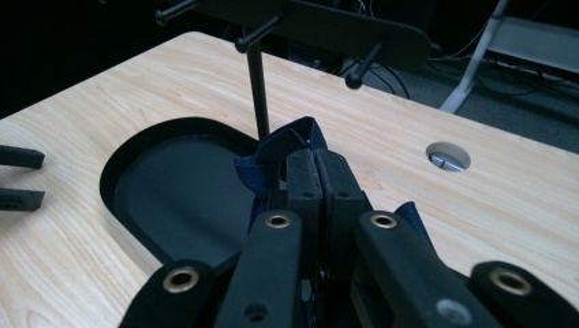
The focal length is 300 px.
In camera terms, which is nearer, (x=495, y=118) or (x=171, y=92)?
(x=171, y=92)

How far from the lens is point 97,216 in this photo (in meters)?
0.308

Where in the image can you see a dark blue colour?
[287, 146]

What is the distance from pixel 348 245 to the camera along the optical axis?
0.262ft

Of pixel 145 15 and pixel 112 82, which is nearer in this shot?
pixel 112 82

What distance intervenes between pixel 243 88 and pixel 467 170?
32.7cm

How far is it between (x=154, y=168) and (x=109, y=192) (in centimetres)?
5.3

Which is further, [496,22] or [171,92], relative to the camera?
[496,22]

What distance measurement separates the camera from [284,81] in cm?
47.4

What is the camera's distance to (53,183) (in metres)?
0.342

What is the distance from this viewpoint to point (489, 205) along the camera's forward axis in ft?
0.983

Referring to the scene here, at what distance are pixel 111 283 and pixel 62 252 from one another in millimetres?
69

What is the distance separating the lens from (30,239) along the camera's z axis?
0.958ft

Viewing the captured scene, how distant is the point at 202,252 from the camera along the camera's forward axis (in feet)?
0.897

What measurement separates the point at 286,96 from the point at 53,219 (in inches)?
12.58

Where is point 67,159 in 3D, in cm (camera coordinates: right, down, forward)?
(-27.8, -0.6, 37.0)

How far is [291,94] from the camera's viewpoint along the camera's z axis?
1.467ft

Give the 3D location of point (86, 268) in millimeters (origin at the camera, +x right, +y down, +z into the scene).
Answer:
(-185, 96, 269)
